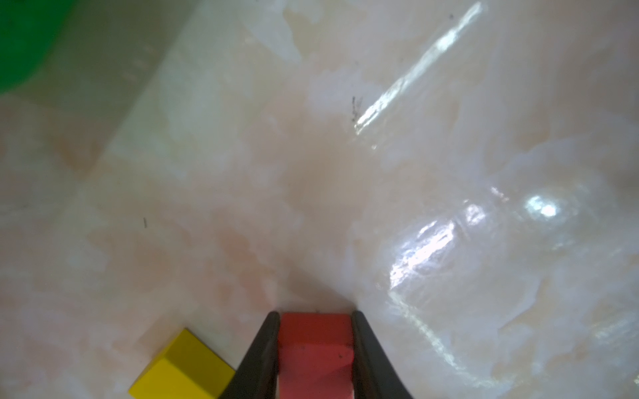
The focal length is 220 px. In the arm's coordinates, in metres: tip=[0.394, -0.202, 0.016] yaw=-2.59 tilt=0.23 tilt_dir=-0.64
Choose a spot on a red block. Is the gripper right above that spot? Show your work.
Red block: pixel (315, 358)
Spot straight below the gripper: (315, 321)
Offset right in the image ≈ 0.001 m
Offset up in the image ≈ -0.006 m
Image right, in the arm's axes = (cos(yaw), sin(yaw)) = (cos(-2.59), sin(-2.59)) = (-0.852, -0.524)
Image up, in the arm's axes = (-sin(yaw), cos(yaw)) = (0.524, -0.852)
Move = offset right · image right + offset up · image up = 0.001 · (-0.852, -0.524) + (-0.006) · (0.524, -0.852) = (-0.004, 0.005) m
Goal = tip + move = (0.394, -0.202) + (-0.004, 0.005) = (0.390, -0.197) m
Length of the move = √((-0.004)² + 0.005²) = 0.006 m
Lined up (within 0.02 m)? 0.006 < 0.02, so yes
